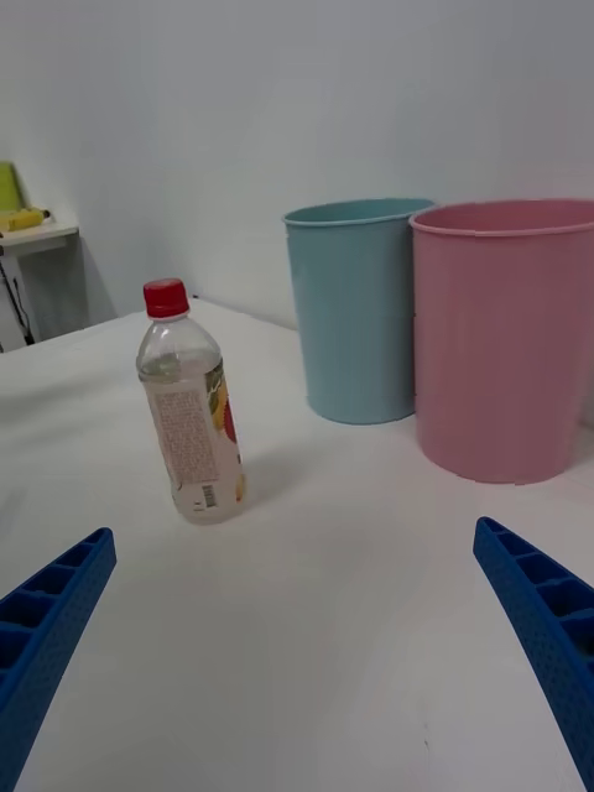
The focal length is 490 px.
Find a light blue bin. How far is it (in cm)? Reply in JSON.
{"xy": [354, 311], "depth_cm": 48.3}
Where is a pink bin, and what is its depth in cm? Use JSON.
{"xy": [507, 337], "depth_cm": 37.2}
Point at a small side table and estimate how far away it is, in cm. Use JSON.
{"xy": [30, 236], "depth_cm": 152.1}
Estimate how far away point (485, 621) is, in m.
0.318
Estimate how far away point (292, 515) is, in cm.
43.0
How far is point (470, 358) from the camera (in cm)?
39.6
